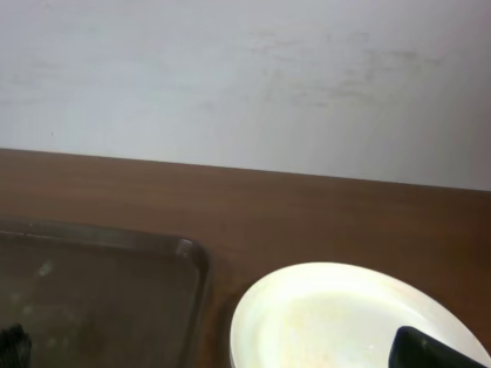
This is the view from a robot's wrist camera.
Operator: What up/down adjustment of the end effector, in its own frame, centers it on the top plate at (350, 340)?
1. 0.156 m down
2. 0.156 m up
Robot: 1
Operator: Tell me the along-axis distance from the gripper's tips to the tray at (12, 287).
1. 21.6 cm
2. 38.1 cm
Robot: 1
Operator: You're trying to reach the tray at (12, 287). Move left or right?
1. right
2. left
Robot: 2
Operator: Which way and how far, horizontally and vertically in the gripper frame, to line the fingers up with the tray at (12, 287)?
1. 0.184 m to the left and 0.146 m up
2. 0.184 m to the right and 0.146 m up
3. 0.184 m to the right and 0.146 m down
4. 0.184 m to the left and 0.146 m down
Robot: 4
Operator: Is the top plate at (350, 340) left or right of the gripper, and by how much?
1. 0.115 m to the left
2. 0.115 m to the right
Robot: 2
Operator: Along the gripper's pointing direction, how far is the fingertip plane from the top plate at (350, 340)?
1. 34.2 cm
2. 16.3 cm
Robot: 2
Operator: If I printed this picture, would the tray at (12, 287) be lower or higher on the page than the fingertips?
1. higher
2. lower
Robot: 1
